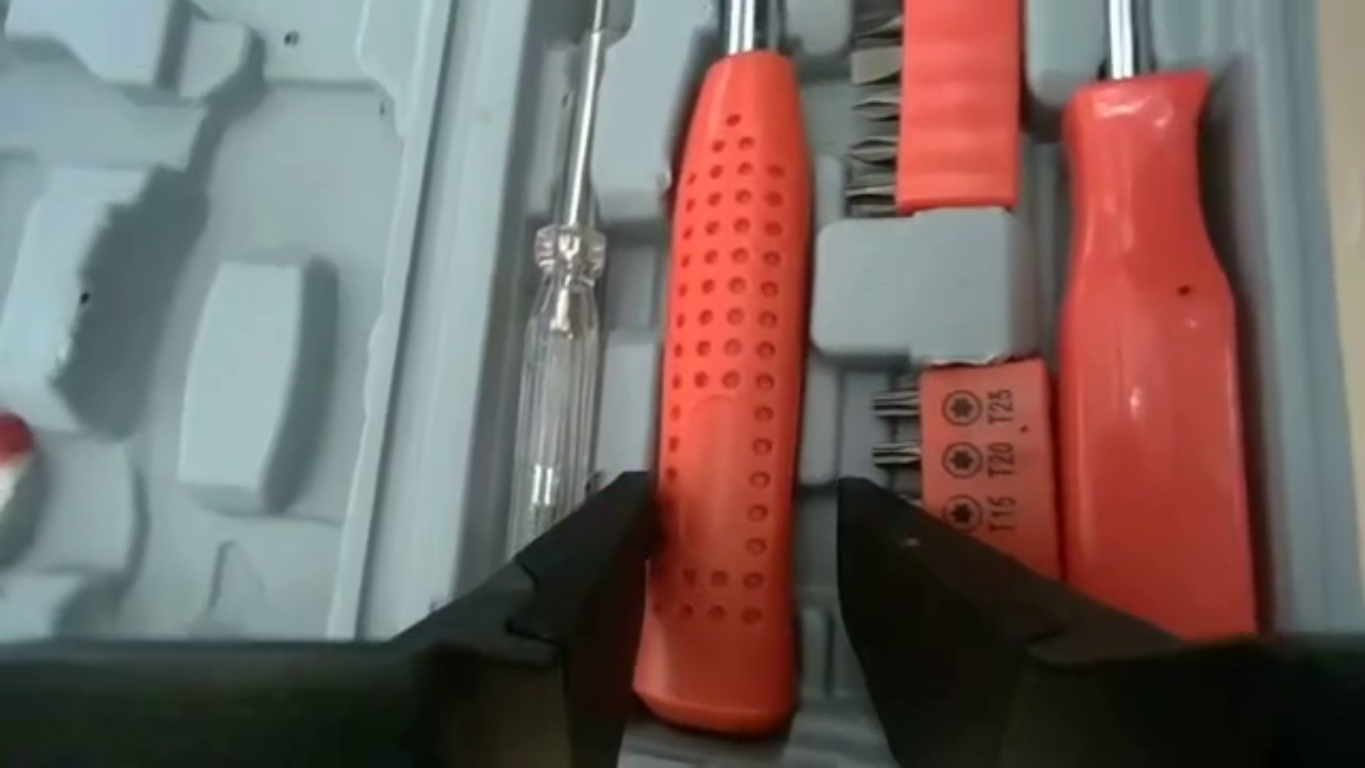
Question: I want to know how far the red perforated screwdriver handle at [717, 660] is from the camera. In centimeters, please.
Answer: The red perforated screwdriver handle at [717, 660] sits about 9.5cm away.

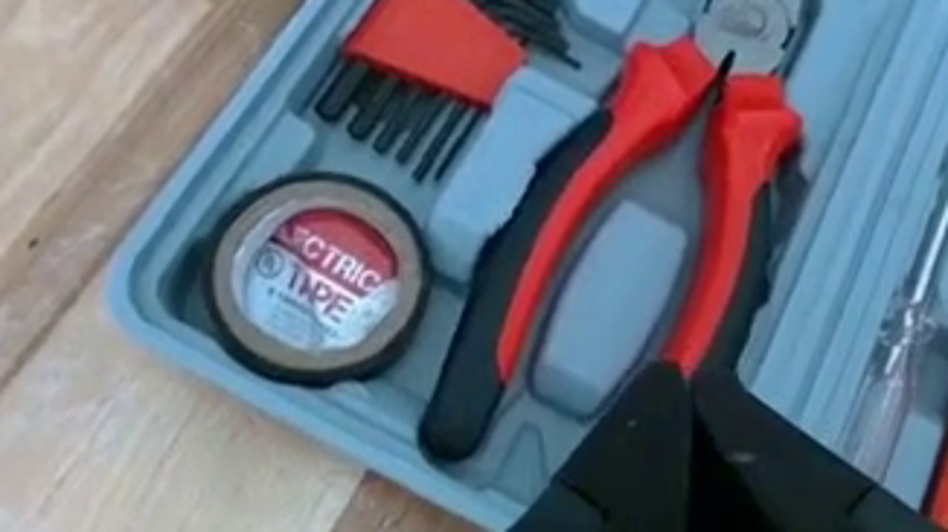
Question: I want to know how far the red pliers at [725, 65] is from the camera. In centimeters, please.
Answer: The red pliers at [725, 65] sits about 22.6cm away.

